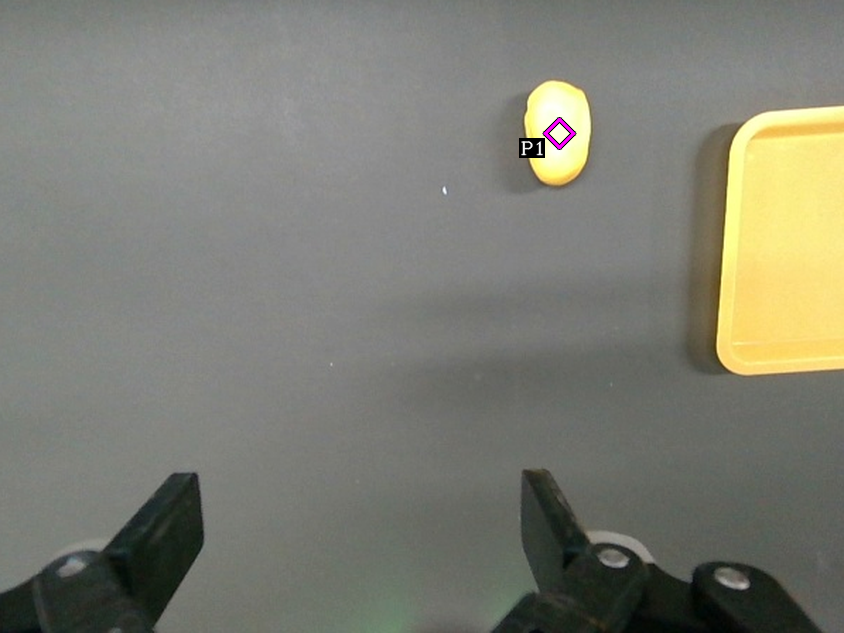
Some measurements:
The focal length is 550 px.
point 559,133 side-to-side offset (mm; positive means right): 157
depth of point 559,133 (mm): 498
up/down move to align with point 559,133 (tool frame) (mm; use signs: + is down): -184
